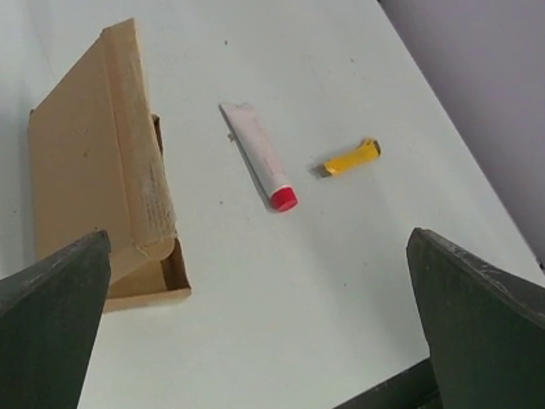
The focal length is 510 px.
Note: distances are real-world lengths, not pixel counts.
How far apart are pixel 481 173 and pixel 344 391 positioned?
19.83 inches

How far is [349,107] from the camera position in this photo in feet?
2.586

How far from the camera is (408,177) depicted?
0.781 m

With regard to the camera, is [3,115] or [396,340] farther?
[396,340]

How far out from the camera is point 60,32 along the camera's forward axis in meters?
0.586

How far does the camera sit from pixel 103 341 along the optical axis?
456mm

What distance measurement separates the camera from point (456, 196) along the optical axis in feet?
2.687

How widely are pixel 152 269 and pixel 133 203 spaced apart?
16.5 centimetres

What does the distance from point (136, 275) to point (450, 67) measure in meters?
0.754

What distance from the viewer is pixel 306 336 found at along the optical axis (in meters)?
0.564

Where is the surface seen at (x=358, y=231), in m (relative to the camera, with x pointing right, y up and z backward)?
(0.113, -0.035, -0.675)

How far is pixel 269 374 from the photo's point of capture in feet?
1.715

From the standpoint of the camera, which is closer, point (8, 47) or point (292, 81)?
point (8, 47)

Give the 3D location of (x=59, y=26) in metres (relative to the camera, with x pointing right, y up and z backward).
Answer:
(-0.253, 0.211, -0.587)

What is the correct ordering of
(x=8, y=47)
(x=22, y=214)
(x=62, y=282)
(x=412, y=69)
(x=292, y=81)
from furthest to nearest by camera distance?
1. (x=412, y=69)
2. (x=292, y=81)
3. (x=8, y=47)
4. (x=22, y=214)
5. (x=62, y=282)

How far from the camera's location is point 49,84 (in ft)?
1.790

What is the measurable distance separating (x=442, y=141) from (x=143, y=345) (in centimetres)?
61.8

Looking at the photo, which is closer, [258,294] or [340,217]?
[258,294]

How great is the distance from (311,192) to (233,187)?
0.375 ft

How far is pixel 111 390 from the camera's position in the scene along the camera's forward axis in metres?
0.442

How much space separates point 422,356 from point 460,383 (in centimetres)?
55.6

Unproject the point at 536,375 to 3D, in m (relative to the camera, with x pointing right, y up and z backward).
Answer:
(0.042, -0.027, -0.083)

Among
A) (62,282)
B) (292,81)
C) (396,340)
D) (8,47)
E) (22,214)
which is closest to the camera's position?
(62,282)
